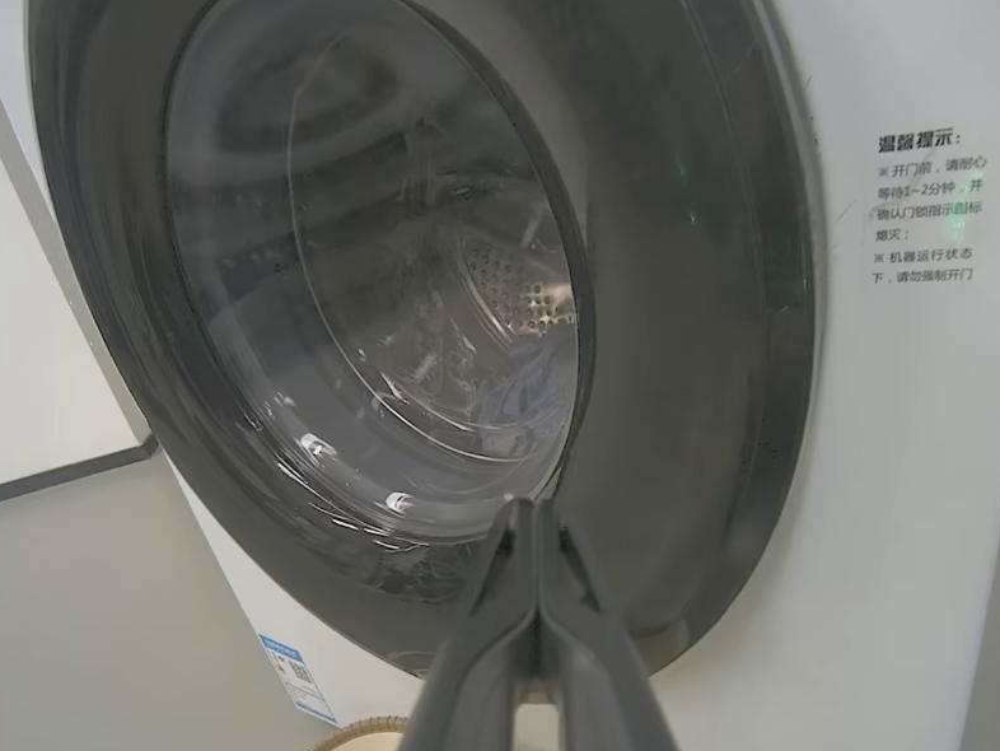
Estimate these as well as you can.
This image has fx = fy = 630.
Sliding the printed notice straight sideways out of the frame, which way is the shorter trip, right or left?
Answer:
Right
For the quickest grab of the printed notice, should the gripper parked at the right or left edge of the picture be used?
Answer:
Right
